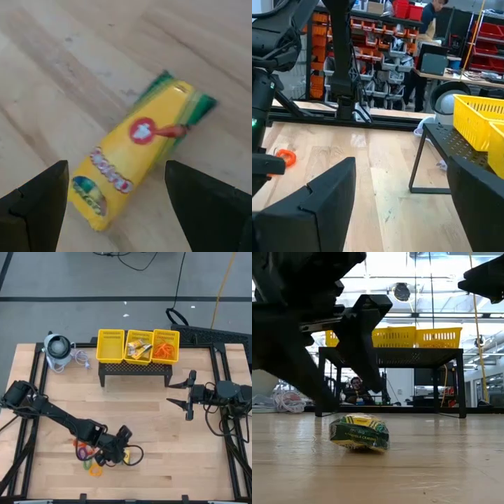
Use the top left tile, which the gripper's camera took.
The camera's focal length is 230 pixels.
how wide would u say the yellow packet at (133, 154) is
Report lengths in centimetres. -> 2.8
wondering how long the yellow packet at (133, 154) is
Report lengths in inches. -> 3.5
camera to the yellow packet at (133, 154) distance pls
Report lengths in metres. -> 0.115
